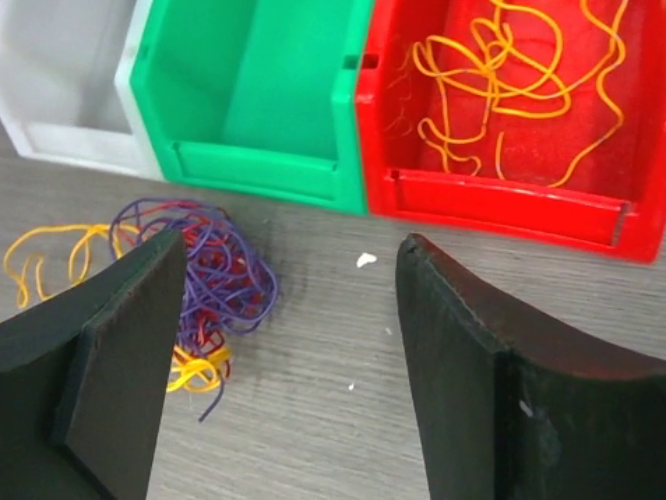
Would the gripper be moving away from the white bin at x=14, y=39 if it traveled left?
no
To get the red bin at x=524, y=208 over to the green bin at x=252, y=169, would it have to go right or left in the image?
left
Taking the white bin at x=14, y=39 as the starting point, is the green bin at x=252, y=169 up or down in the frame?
down
